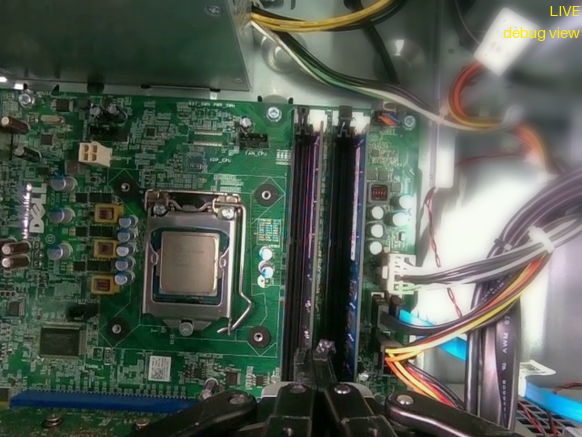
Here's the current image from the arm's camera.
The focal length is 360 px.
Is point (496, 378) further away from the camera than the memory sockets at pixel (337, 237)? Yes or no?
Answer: No
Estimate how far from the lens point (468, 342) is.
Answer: ~15.0 cm
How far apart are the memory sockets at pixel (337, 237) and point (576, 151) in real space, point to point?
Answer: ~10.8 cm
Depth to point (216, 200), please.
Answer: ~19.0 cm
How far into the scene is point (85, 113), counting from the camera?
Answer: ~19.2 cm
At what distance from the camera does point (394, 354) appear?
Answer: ~16.2 cm
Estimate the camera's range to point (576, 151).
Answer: ~14.9 cm
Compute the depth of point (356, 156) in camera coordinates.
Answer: ~17.6 cm
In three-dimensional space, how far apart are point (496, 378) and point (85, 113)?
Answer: ~23.0 cm
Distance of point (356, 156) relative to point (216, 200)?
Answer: ~7.5 cm
